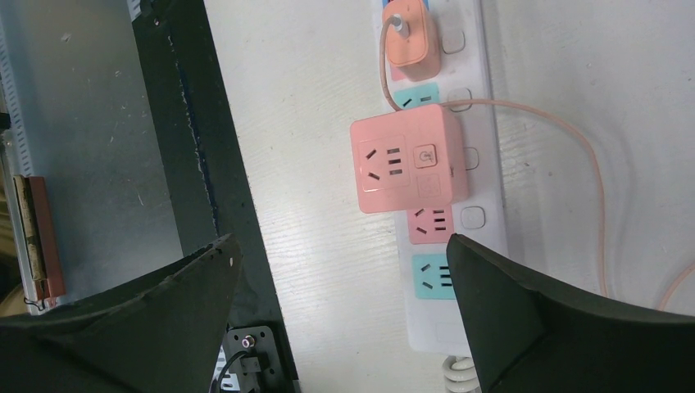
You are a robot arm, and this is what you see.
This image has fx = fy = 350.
The real-world distance between the pink cube near [406, 168] and the orange charger near [410, 37] is approximately 82 millimeters.
The 3D distance between the white strip near [471, 164] and the spot at [138, 245] comes to 437 millimeters.
In this image, the depth of the pink cube near [406, 168] is roughly 206 millimeters.
From the camera's viewpoint, the farther of the spot at [108, 124] and the white strip near [471, 164] is the spot at [108, 124].
The picture puts the orange charger near [410, 37] at a depth of 215 millimeters.
The estimated distance from the spot at [70, 91] to the spot at [43, 277] is 289 millimeters.
The camera is separated from the spot at [610, 350] by 58 millimeters.
